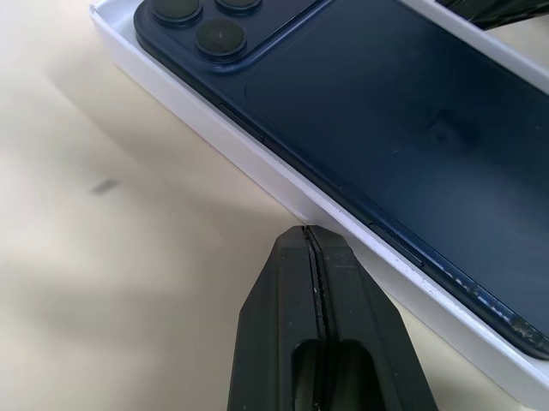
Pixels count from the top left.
Estimate depth: the surface at x=220, y=252. (in inches) Number only.
=> 3.9
What's the as-the-crow-flies distance from the surface at x=220, y=252 to the surface at x=330, y=265 in inches? Number only.
=> 1.6
The surface at x=140, y=78 is how far from the camera in inches? Number only.
=> 4.4
